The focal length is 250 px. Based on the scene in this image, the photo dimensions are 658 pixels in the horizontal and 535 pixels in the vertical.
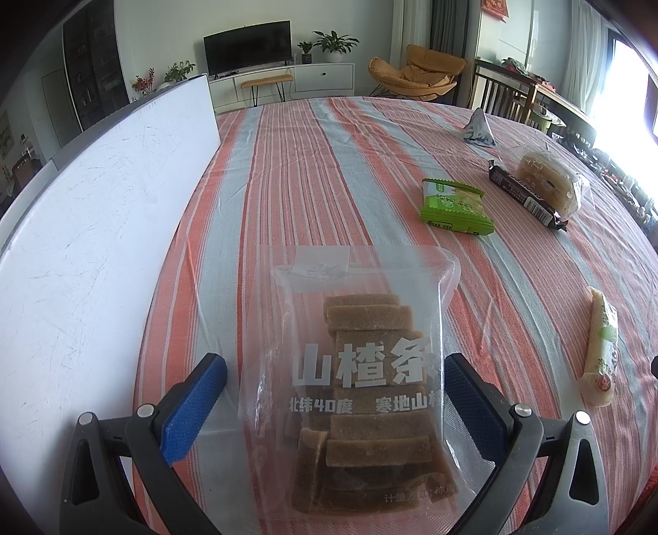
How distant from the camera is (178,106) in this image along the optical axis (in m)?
0.147

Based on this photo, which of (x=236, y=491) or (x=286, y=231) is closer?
(x=236, y=491)

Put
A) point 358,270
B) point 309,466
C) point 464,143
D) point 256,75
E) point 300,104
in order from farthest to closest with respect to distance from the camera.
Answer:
point 256,75 → point 300,104 → point 464,143 → point 358,270 → point 309,466

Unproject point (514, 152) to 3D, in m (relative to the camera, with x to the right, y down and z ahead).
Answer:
(0.201, -0.144, 0.200)

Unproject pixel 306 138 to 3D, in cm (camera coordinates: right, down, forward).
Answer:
(-2.9, -16.6, 25.9)

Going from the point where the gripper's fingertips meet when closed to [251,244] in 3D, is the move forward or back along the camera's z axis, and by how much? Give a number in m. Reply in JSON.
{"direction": "forward", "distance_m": 0.028}

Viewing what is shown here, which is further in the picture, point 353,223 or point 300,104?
point 300,104

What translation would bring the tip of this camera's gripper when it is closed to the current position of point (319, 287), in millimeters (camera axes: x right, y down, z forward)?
(-6, -33, 0)

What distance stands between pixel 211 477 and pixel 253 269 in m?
0.116

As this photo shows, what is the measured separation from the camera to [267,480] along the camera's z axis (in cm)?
8.0

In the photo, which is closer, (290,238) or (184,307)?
(184,307)

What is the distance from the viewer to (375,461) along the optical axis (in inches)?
2.51

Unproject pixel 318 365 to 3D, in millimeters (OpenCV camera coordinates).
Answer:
(-5, 30, 91)

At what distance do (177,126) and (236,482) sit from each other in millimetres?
244

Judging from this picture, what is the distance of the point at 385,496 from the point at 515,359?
10.2 centimetres

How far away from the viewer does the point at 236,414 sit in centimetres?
9.8

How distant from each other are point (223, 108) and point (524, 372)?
2.818m

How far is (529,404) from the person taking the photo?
9.3cm

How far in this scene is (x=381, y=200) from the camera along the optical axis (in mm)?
185

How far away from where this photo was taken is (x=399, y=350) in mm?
89

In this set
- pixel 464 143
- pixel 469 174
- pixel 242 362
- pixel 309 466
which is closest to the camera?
pixel 309 466

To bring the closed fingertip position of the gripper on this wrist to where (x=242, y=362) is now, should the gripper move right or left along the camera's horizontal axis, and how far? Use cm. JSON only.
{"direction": "left", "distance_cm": 4.3}

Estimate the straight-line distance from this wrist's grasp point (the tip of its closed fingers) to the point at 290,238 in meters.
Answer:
0.075

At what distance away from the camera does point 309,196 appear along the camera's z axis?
0.189 m

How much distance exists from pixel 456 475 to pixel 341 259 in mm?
131

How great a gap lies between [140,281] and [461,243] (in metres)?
0.210

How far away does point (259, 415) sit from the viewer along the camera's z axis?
0.098 meters
